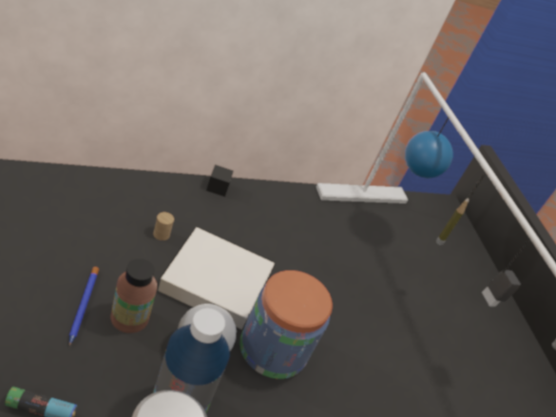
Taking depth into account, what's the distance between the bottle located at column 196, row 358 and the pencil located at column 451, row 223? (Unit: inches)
about 15.6 inches
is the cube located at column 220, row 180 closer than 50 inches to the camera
yep
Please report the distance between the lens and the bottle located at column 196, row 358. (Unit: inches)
about 23.8 inches
